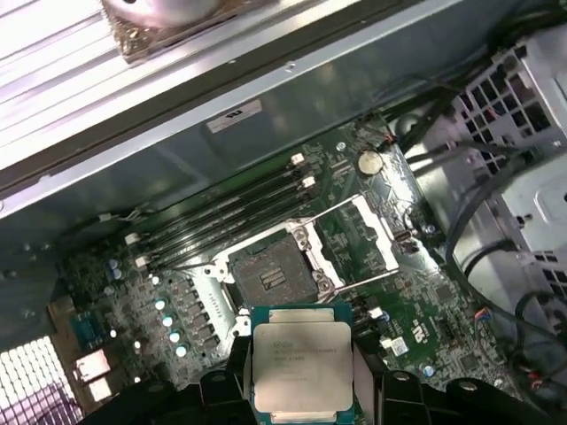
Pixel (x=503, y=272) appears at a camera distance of 30.1 centimeters.
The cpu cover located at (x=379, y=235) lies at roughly 29.1 centimeters from the camera.
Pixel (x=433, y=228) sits 29.0 centimeters from the camera.
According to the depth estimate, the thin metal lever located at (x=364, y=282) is 28.8 centimeters from the camera.
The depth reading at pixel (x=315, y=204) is 29.5 centimeters.
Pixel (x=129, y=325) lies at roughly 29.1 centimeters from the camera.
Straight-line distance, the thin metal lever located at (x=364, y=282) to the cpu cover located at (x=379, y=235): 4.0 centimeters.
